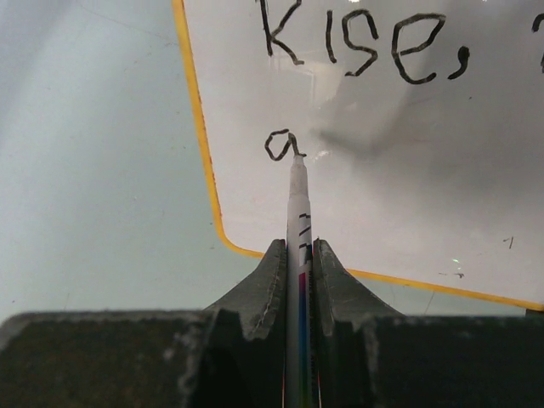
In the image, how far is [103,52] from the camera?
367mm

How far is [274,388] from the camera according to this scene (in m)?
0.080

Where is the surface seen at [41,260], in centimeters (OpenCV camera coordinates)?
(-20.4, 5.0, 34.1)

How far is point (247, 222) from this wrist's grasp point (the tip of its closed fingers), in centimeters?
11.2

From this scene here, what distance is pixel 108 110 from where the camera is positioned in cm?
35.3

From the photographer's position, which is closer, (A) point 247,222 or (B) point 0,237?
(A) point 247,222

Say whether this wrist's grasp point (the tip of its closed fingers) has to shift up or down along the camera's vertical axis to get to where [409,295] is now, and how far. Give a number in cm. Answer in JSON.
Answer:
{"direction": "down", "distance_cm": 4.9}

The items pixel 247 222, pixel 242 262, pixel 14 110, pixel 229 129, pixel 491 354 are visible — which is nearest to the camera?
pixel 491 354

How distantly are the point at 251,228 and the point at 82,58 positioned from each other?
0.853 feet

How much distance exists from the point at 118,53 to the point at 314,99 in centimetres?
26.1

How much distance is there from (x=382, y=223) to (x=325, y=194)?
39 millimetres

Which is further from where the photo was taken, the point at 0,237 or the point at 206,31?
the point at 0,237

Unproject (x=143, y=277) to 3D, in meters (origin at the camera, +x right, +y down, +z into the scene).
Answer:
(-0.107, 0.062, 0.314)

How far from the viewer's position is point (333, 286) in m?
0.094

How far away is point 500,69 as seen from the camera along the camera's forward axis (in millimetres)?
147

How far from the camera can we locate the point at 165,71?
1.132 ft

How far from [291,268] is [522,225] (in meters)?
0.148

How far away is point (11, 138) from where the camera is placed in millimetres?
375

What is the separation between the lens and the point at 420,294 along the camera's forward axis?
259 millimetres

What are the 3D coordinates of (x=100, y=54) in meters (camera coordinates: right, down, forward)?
(-0.165, -0.144, 0.367)

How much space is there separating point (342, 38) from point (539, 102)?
91mm

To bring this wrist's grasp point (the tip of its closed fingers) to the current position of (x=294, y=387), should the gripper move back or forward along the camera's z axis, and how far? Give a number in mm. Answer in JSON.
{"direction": "back", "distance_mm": 59}

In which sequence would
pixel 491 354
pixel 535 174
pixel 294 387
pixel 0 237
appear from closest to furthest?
1. pixel 491 354
2. pixel 294 387
3. pixel 535 174
4. pixel 0 237

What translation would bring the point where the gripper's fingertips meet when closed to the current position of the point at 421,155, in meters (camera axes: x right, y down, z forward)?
(0.065, -0.043, 0.035)

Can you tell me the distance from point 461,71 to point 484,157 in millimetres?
46

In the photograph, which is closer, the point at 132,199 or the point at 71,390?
the point at 71,390

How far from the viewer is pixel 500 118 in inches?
6.27
